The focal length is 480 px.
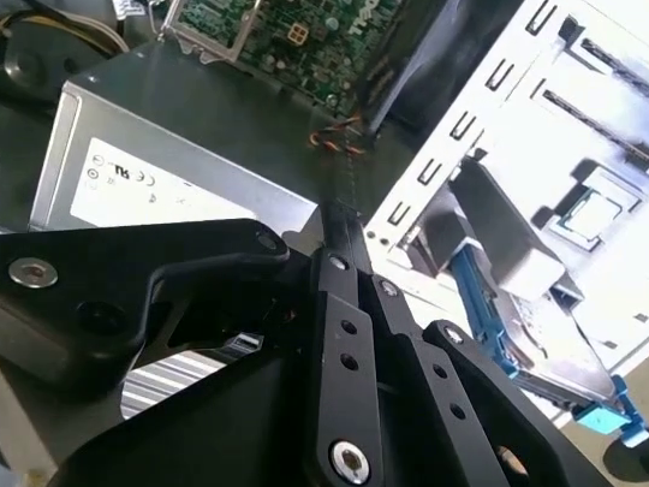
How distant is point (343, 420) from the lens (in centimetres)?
6.8

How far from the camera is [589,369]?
0.318m

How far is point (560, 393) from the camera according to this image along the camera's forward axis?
290mm

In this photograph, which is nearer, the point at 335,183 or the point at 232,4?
the point at 335,183

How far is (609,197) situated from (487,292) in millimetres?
139

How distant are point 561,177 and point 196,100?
284 mm

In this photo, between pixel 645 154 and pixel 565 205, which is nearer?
pixel 645 154

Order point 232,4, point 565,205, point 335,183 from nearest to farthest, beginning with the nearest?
point 335,183, point 232,4, point 565,205

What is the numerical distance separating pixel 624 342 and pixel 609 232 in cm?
15.0

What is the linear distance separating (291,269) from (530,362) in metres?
0.224

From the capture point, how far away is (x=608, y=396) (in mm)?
303

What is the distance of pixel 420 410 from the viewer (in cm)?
8.3

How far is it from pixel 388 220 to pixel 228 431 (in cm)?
15.0

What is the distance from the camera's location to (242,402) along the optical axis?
0.073 m

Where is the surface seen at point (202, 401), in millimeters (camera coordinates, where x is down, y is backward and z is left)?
(23, -69, 18)

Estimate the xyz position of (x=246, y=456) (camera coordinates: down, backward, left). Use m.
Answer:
(0.029, -0.065, 0.011)

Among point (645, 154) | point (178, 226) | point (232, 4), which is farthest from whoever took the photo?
point (645, 154)

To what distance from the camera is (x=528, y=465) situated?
0.089 meters

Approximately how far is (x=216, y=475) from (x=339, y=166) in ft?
0.744

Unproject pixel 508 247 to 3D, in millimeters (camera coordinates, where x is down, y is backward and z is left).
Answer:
(2, -269, -104)

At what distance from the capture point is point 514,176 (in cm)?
37.3

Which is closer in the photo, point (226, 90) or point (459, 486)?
point (459, 486)

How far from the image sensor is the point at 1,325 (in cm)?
6.4
